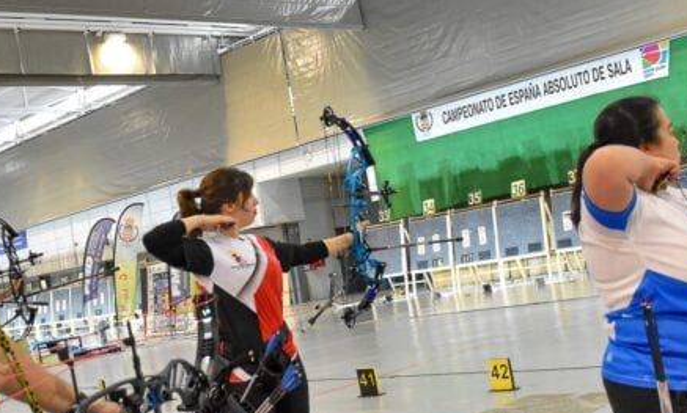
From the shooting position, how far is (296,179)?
16.8 m

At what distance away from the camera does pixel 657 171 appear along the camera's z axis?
1.63 metres

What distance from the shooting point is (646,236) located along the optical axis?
5.48 feet

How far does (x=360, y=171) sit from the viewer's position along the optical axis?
7.65 meters

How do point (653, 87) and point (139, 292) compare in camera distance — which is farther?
point (139, 292)

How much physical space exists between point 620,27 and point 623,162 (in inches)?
401

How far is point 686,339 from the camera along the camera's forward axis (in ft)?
5.37

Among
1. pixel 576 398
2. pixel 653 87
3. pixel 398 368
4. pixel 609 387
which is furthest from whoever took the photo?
pixel 653 87

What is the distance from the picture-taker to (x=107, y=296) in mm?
18281

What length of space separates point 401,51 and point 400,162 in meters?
1.80

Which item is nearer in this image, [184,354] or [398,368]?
[398,368]

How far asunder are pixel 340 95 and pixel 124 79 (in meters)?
3.40

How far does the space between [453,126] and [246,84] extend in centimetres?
414

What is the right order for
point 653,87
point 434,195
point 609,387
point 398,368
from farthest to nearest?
1. point 434,195
2. point 653,87
3. point 398,368
4. point 609,387

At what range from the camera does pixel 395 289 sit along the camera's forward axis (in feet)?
51.8

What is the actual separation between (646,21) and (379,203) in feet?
19.6

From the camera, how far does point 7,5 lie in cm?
867

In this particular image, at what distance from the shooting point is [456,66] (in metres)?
12.6

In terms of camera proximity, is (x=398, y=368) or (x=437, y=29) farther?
(x=437, y=29)

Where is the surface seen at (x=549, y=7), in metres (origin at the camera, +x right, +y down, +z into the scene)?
(2.75, -2.66, 11.70)

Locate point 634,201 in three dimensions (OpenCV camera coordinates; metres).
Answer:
(0.56, -0.01, 1.66)

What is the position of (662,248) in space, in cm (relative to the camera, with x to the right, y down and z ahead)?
(61, 8, 166)

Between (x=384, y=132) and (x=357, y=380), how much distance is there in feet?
25.6
